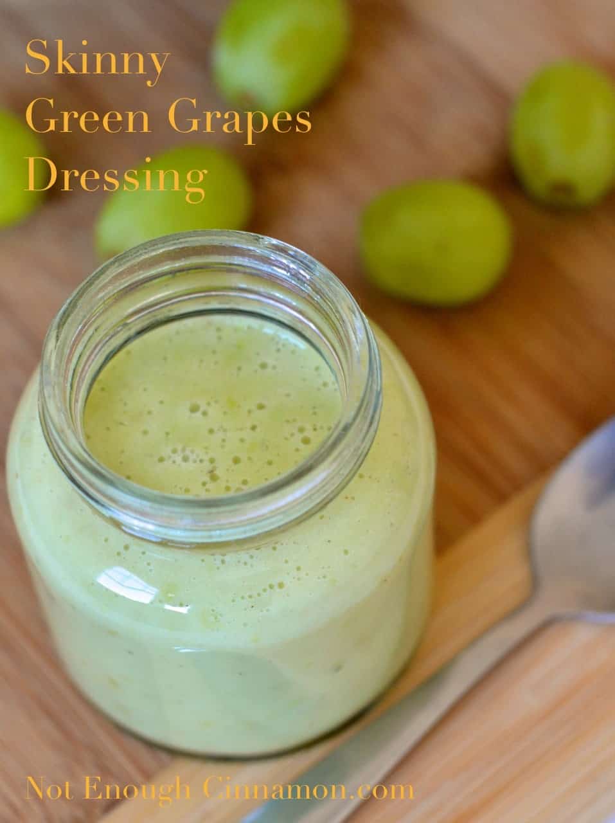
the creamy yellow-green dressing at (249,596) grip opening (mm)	61
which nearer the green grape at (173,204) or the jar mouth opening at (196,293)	jar mouth opening
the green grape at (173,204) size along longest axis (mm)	29
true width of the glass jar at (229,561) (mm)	57
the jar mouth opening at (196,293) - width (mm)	46
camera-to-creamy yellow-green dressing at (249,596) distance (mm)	209
